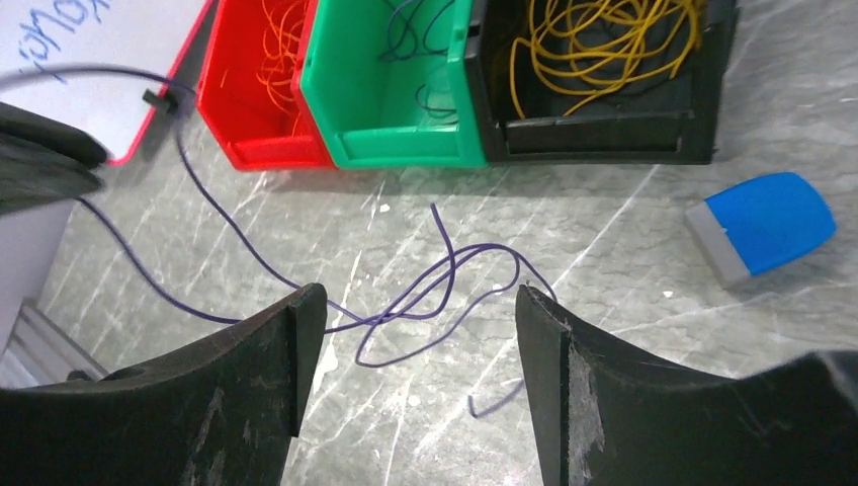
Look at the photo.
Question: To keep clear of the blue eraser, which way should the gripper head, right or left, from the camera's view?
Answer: Left.

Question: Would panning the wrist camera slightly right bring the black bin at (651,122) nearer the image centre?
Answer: Yes.

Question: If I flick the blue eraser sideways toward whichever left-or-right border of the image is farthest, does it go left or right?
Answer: Left.

